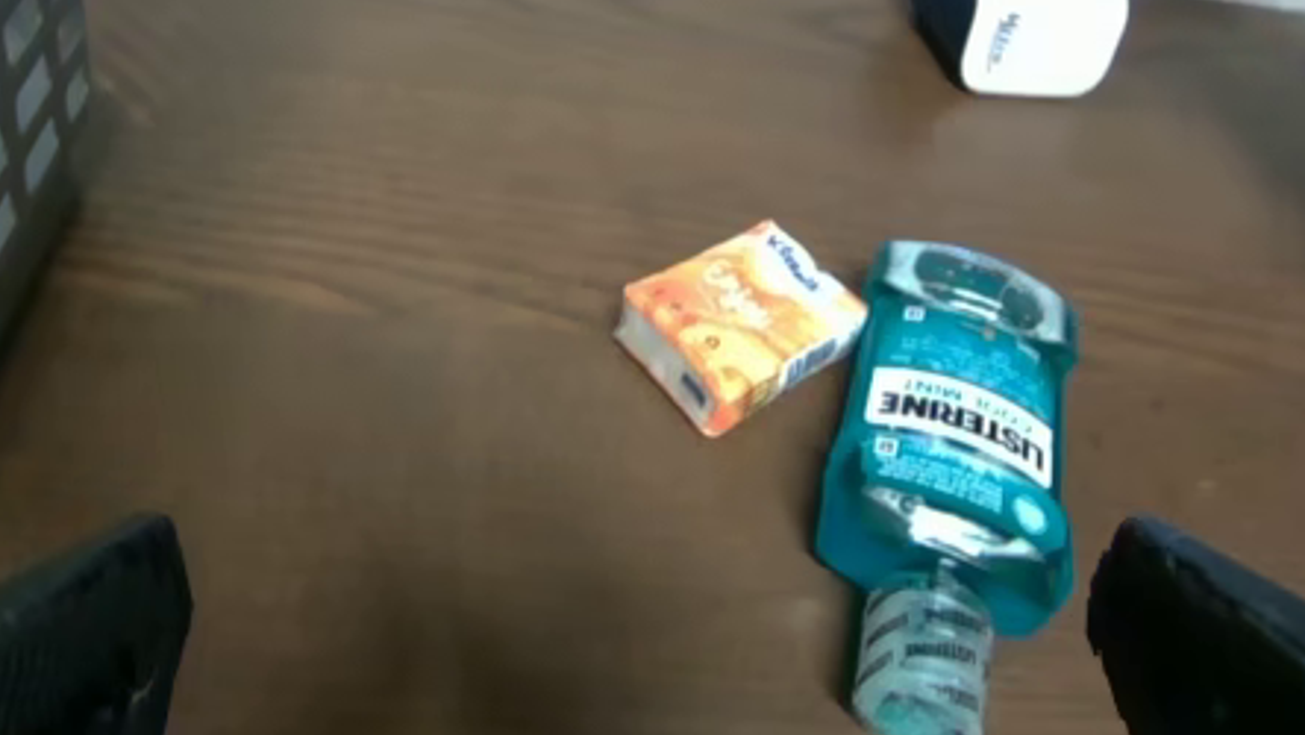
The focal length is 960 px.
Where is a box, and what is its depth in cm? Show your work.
Pixel: (742, 324)
Opposite edges: (697, 254), (784, 390)
Size in the image = sqrt((784 - 697)^2 + (390 - 254)^2) = 161 px
Actual size: about 5.6 cm
Depth = focal length * actual size / size in the image = 960 * 5.6 / 161 = 33.4 cm
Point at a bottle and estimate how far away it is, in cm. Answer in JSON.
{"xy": [953, 468], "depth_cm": 26.8}
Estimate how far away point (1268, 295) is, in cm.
41.6
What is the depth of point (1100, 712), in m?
0.262
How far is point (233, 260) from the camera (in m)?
0.335
